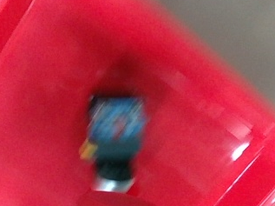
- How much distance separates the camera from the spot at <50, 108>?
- 9.1 inches.
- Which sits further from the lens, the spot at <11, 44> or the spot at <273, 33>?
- The spot at <273, 33>.
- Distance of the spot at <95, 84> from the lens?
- 9.2 inches.
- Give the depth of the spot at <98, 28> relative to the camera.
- 8.7 inches.
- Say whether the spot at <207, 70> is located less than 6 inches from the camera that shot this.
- No.
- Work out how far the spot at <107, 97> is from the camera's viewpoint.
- 8.9 inches.
